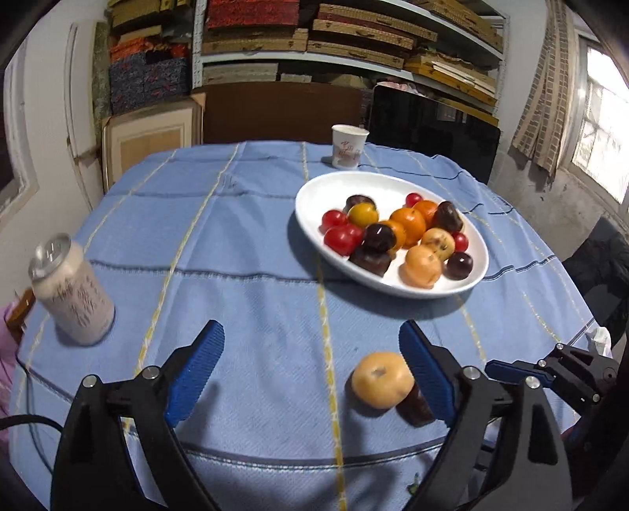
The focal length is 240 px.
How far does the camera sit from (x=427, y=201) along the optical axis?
0.30 m

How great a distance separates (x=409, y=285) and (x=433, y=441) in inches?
5.83

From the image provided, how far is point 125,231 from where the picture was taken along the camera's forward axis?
0.844 ft

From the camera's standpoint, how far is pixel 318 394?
0.15 m

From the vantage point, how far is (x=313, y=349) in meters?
0.18

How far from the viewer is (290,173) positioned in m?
0.42

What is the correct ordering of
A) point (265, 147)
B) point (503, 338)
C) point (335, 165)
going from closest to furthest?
1. point (503, 338)
2. point (335, 165)
3. point (265, 147)

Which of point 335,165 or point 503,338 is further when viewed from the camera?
point 335,165

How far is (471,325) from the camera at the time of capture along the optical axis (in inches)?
8.24

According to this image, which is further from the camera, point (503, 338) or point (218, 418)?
point (503, 338)

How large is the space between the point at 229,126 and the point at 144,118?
1.599 feet

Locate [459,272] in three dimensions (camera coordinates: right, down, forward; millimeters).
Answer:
(165, 14, 233)

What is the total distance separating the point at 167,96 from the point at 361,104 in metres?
1.07

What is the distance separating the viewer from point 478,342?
193mm

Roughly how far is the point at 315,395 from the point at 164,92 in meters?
1.51

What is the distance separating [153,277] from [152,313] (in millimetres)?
47

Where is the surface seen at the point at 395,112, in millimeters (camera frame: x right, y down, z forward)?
(444, -769, 1045)

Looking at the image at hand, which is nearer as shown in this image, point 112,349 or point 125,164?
point 112,349

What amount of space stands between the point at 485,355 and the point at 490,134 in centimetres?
166.2

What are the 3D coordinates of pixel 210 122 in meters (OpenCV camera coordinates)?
(-0.515, -0.700, 1.019)

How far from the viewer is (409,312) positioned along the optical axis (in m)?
0.22

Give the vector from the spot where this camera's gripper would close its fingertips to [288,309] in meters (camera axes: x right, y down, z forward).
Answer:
(-0.020, 0.009, 0.078)

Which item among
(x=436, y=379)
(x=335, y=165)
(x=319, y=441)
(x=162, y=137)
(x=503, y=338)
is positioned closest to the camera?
(x=436, y=379)

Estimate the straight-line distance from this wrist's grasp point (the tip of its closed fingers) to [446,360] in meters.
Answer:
0.07

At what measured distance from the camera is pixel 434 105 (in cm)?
101.2

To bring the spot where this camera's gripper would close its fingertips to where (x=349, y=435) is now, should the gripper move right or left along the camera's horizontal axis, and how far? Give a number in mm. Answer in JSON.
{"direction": "right", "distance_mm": 27}

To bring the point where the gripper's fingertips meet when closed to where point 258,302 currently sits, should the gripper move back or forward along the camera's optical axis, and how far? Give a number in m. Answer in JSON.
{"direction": "forward", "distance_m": 0.080}
